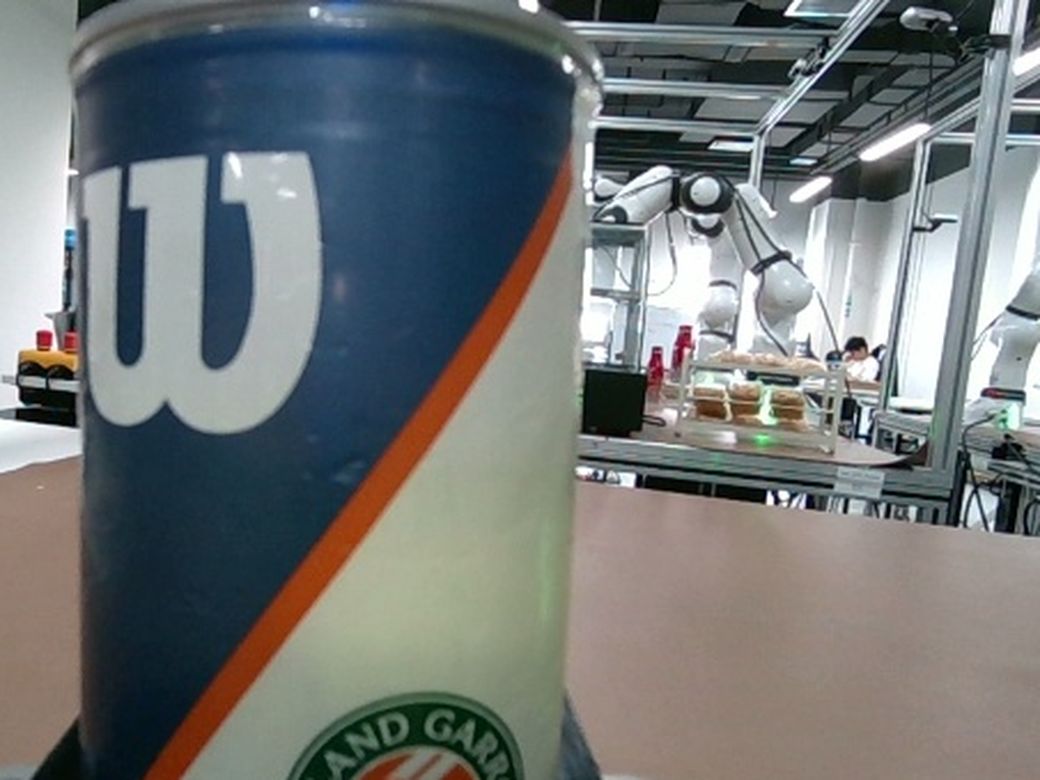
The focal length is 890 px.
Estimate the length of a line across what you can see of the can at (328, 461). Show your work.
True size ≈ 5.8 cm
Edge pixels: (84, 464), (571, 460)
Size in pixels = √((571 − 84)² + (464 − 460)²) = 487 px
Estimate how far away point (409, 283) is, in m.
0.093
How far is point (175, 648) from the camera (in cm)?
9.9
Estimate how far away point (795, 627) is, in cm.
58.4
